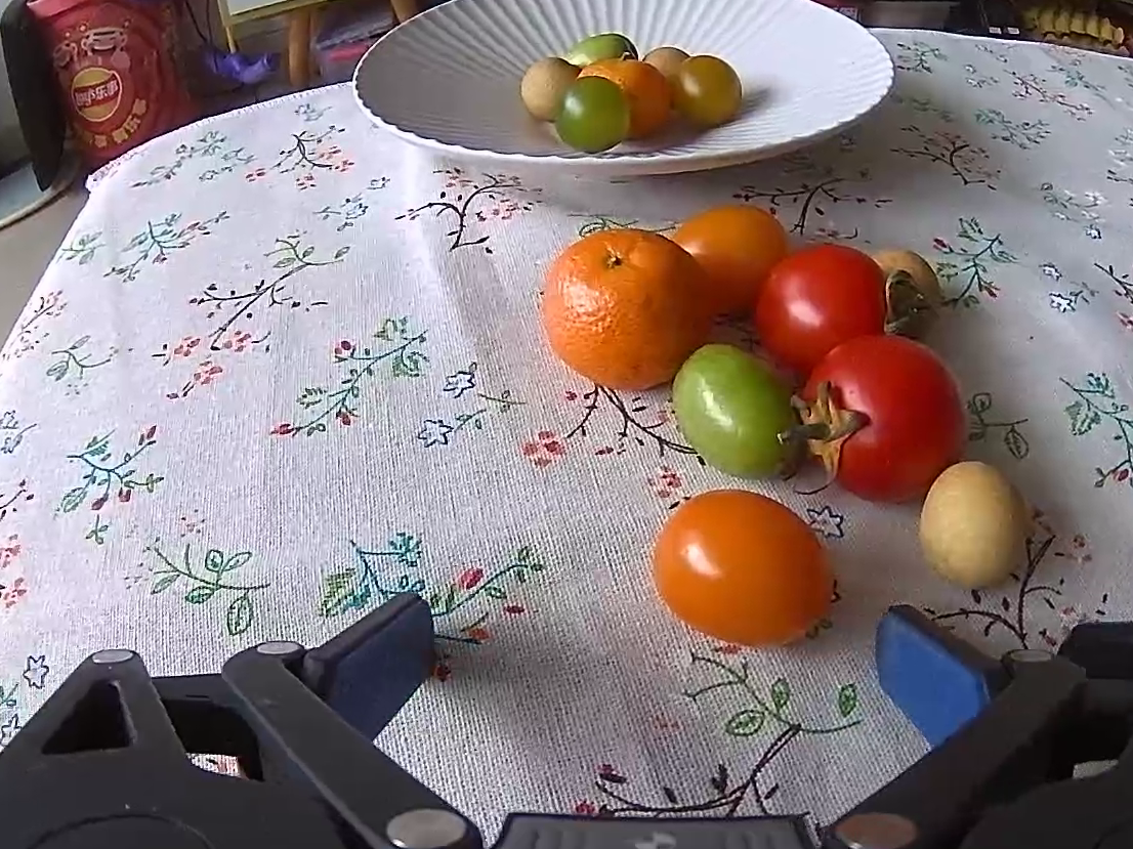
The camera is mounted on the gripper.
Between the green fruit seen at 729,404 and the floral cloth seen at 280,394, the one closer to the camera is the green fruit.
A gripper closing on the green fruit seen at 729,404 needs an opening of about 3.3 centimeters.
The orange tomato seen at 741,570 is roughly 3.4 centimeters across.
